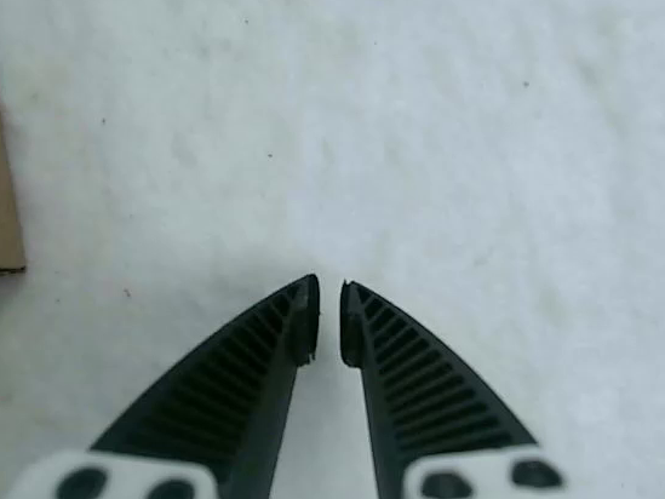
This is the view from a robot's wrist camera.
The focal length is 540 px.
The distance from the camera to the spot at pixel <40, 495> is 76 millimeters.
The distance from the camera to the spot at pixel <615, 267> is 184 millimeters.
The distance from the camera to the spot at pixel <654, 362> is 181 millimeters.
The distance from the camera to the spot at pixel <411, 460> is 86 millimeters.
